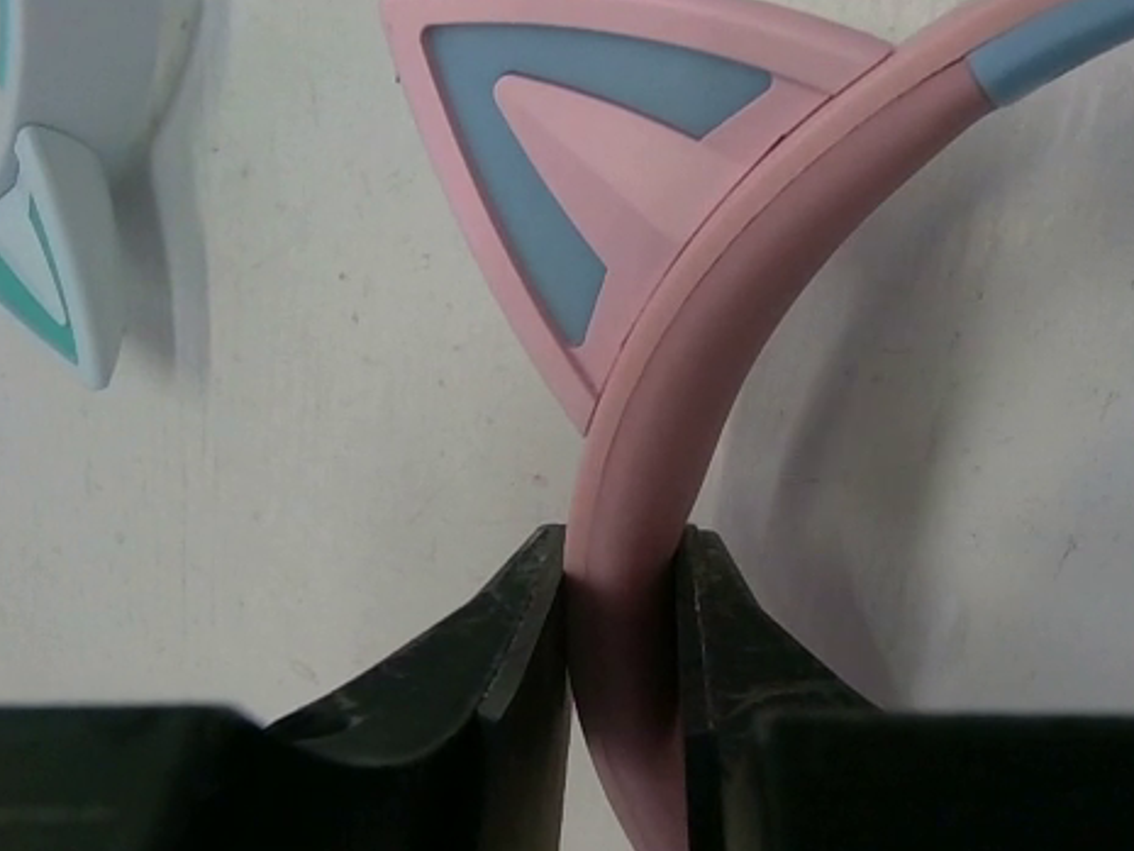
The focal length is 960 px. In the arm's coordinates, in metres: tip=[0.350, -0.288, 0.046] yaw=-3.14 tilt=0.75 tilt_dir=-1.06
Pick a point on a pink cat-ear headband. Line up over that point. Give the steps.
Pink cat-ear headband: pixel (659, 154)
Where the gripper would land: (701, 504)
Gap right in the picture ≈ 0.019 m, ignoring height (the point only appears left of the landing spot because of the viewpoint)
Gap up in the picture ≈ 0.058 m
Picture right, in the arm's axes = (cos(yaw), sin(yaw)) = (cos(-3.14), sin(-3.14)) = (-1.000, -0.002)
Picture up, in the arm's axes = (-sin(yaw), cos(yaw)) = (0.002, -1.000)
Move = gap right × picture right + gap up × picture up = 0.019 × (-1.000, -0.002) + 0.058 × (0.002, -1.000) = (-0.019, -0.058) m
New position = tip + move = (0.350, -0.288) + (-0.019, -0.058) = (0.331, -0.346) m
Distance to move = √((-0.019)² + (-0.058)²) = 0.061 m
Lined up to begin with (within 0.02 m)? 0.061 ≥ 0.02, so no
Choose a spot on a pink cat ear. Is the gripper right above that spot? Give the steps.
Pink cat ear: pixel (593, 108)
Where the gripper would land: (701, 504)
Gap right in the picture ≈ 0.012 m, ignoring height (the point only appears left of the landing spot because of the viewpoint)
Gap up in the picture ≈ 0.063 m
Picture right, in the arm's axes = (cos(yaw), sin(yaw)) = (cos(-3.14), sin(-3.14)) = (-1.000, -0.002)
Picture up, in the arm's axes = (-sin(yaw), cos(yaw)) = (0.002, -1.000)
Move = gap right × picture right + gap up × picture up = 0.012 × (-1.000, -0.002) + 0.063 × (0.002, -1.000) = (-0.012, -0.063) m
New position = tip + move = (0.350, -0.288) + (-0.012, -0.063) = (0.338, -0.351) m
Distance to move = √((-0.012)² + (-0.063)²) = 0.064 m
Lined up (within 0.02 m)? 0.064 ≥ 0.02, so no
